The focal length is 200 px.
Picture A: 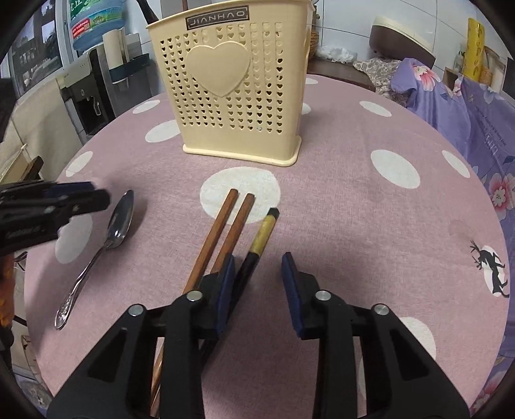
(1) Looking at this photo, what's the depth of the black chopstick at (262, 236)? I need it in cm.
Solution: 13.7
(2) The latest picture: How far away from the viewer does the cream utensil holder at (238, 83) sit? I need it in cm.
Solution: 13.4
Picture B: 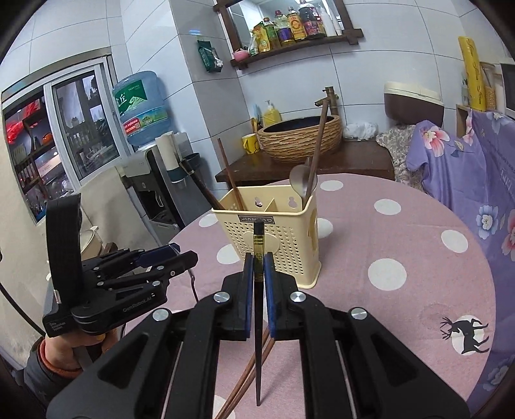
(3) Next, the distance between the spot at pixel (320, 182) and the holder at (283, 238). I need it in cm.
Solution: 39.4
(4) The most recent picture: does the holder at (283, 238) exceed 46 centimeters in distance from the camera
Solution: no
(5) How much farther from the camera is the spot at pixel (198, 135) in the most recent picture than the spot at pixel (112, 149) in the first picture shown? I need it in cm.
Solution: 68.9
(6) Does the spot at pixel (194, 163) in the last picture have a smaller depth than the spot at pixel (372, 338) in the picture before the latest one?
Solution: no
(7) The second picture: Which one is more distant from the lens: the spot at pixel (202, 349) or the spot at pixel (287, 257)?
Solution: spot at pixel (287, 257)
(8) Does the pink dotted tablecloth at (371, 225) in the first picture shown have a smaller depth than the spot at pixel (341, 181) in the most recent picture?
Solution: yes
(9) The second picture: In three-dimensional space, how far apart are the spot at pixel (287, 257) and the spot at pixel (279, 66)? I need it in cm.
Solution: 106.8
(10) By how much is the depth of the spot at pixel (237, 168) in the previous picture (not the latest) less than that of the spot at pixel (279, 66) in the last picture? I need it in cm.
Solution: 70.8
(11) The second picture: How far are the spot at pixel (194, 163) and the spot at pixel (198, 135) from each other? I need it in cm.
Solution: 15.4
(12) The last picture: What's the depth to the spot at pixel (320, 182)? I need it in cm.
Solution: 59.1
